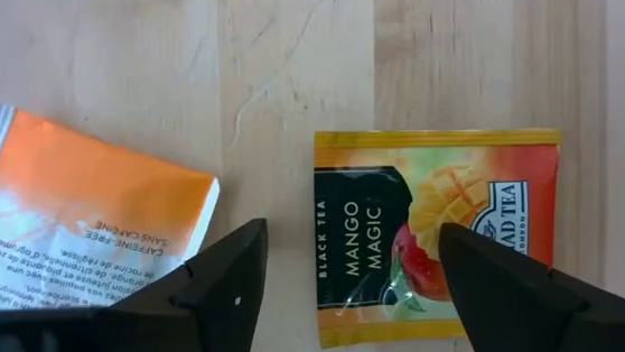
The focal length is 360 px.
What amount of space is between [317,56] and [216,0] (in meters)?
0.034

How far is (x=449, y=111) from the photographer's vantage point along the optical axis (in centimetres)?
11.3

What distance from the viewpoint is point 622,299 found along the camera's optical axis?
62mm

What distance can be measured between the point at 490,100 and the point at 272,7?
0.074 m

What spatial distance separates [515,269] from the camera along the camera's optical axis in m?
0.073

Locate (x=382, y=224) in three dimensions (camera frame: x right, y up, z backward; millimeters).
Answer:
(22, -15, -112)

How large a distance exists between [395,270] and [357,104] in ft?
0.175

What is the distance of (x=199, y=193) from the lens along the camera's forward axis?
0.356 ft

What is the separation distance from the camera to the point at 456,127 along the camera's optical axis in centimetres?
11.3

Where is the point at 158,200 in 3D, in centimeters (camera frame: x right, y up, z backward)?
(-4.5, -0.7, -10.7)

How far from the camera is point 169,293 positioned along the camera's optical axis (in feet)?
0.210

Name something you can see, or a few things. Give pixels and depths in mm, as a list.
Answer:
- orange packet (82, 229): 104 mm

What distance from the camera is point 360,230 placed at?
112 mm

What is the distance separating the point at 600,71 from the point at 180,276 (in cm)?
13.9

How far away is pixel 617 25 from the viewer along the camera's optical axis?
11.4 centimetres
